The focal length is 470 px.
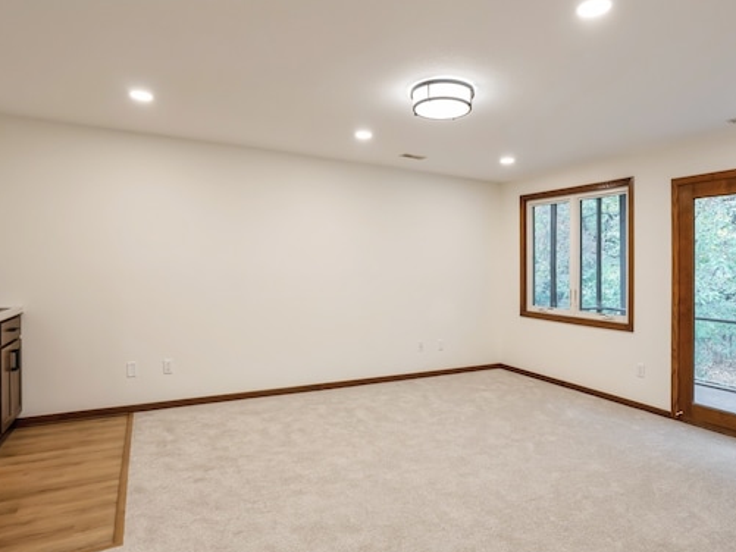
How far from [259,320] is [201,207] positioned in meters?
1.22

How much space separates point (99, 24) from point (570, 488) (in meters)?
3.54

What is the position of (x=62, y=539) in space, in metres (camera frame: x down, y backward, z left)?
(1.26, -2.31, 1.46)

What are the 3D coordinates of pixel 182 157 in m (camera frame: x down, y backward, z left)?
(-1.10, -4.40, 1.72)

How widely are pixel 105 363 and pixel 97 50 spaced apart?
2677mm

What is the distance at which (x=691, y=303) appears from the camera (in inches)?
158

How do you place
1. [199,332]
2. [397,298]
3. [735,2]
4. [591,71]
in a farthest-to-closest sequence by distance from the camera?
[397,298] > [199,332] > [591,71] > [735,2]

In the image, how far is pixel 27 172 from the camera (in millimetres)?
3885

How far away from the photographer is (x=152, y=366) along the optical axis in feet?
14.2

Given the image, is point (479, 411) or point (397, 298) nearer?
point (479, 411)

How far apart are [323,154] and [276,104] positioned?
1.54 meters

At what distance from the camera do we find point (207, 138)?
4.35 m

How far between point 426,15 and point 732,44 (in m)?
1.56

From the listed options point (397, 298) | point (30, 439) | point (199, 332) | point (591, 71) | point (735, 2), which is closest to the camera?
point (735, 2)

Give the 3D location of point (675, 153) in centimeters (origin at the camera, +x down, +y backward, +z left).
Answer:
(-110, -412, -276)

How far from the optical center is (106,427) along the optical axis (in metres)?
3.86

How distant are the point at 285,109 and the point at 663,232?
11.5 feet

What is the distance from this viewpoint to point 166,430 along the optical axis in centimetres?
377

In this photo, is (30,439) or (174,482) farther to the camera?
(30,439)

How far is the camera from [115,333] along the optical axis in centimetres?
419

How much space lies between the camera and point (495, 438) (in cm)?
359

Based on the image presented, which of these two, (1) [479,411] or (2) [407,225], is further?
(2) [407,225]

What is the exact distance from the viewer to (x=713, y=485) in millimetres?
2814
